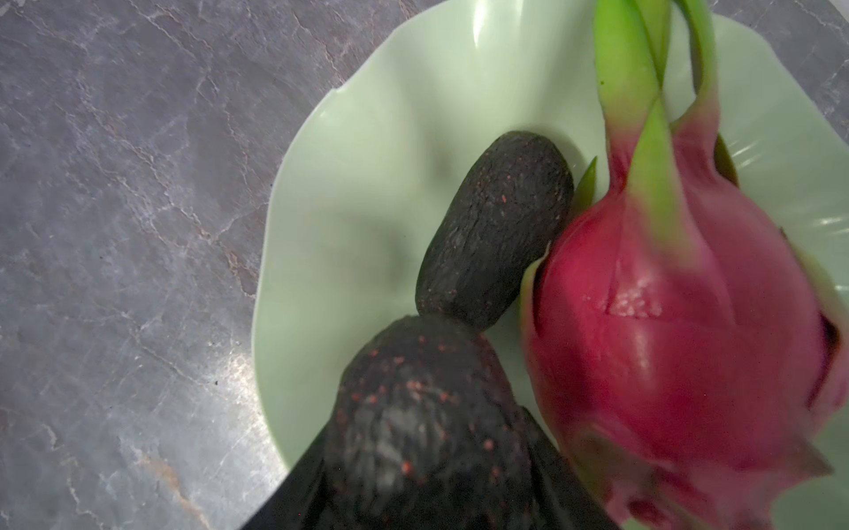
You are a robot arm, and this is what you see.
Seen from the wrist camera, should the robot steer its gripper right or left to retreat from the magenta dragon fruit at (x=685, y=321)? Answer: left
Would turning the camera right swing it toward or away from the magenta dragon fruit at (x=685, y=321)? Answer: toward
